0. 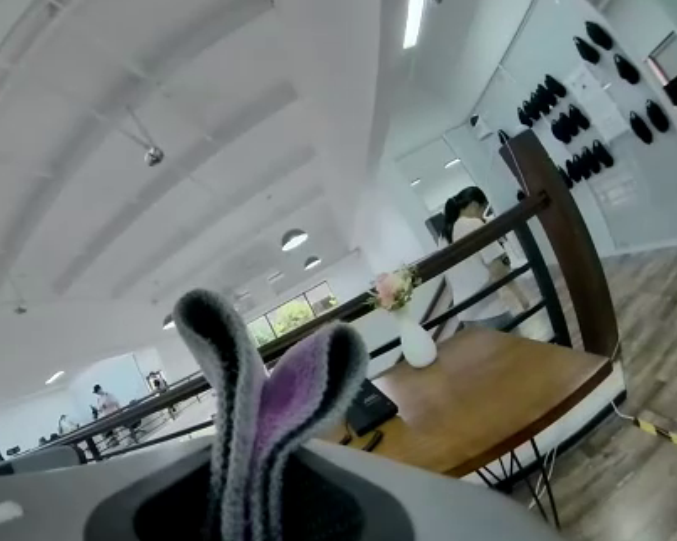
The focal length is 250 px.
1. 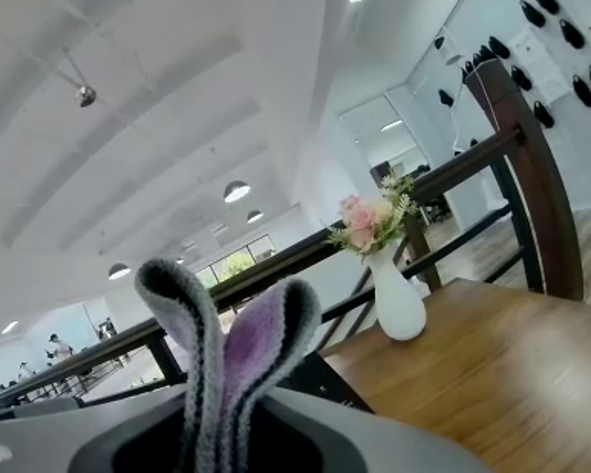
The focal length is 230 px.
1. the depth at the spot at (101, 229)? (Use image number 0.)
3.14 meters
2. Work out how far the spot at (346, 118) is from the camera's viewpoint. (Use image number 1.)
3.88 meters
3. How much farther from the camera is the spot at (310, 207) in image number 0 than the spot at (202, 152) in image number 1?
1.86 meters
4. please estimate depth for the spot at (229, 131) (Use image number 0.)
3.52 meters
